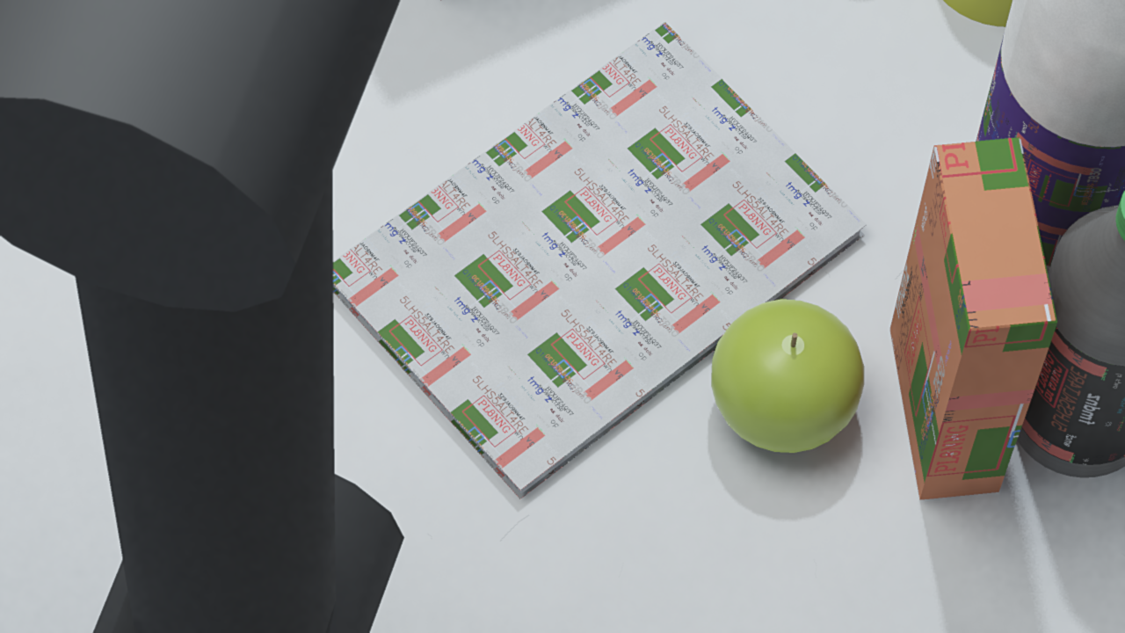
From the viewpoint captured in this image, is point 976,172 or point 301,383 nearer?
point 301,383

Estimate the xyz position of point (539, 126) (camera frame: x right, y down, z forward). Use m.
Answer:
(-0.011, -0.092, 1.578)

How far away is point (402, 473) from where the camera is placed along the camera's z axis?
1508mm

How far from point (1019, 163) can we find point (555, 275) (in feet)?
0.85

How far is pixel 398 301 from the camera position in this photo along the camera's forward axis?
1534 mm

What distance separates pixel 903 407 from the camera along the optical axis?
1.52 metres

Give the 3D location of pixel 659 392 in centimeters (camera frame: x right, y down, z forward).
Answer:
(4.6, 3.6, 152.8)

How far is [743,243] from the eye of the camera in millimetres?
1551

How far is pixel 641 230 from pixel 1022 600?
0.25 meters

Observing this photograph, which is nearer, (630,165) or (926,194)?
(926,194)

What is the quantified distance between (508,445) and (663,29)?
0.24m

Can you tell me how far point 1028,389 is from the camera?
4.610ft

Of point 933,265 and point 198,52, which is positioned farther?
point 933,265

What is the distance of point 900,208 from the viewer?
5.163 ft

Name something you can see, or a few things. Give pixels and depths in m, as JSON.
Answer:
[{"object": "box", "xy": [971, 317], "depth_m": 1.347}]

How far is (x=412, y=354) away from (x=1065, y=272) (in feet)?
1.04

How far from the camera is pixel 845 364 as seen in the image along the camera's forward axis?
1.47m

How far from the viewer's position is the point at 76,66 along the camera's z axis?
0.81 meters
